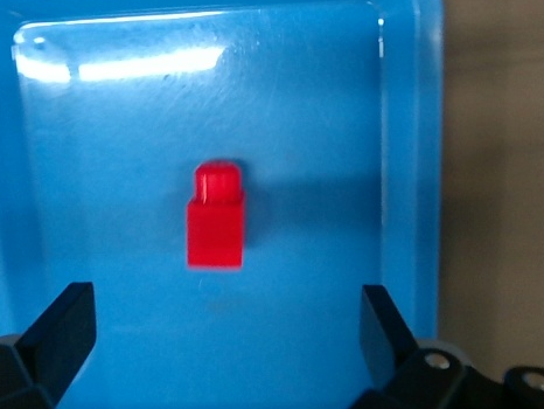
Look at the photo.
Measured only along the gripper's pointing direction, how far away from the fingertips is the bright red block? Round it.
8 cm.
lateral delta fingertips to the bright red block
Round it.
Left 1 cm.
